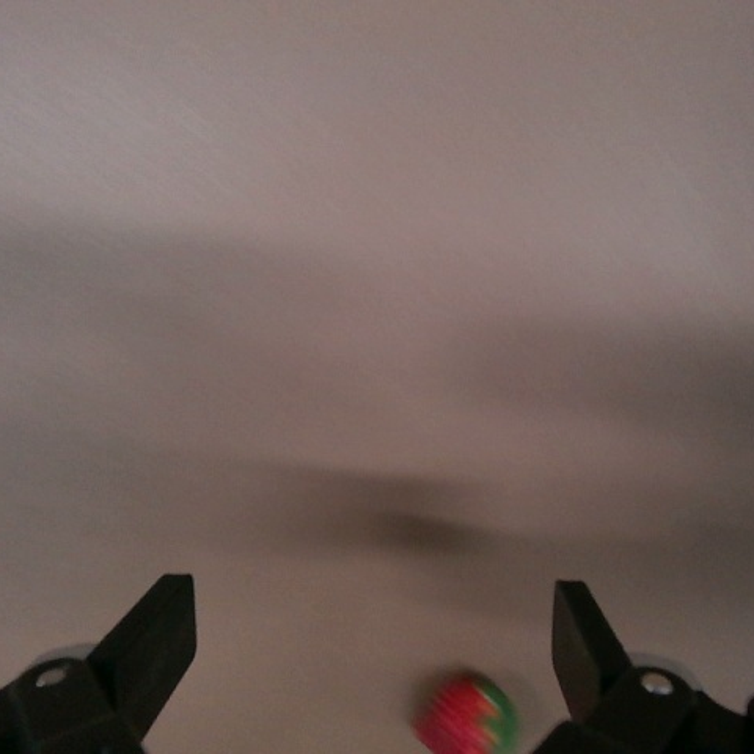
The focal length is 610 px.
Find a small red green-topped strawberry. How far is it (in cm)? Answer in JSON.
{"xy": [468, 718], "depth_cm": 22.7}
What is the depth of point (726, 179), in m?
0.196
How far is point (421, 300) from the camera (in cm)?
20.6
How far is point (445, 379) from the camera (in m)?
0.212
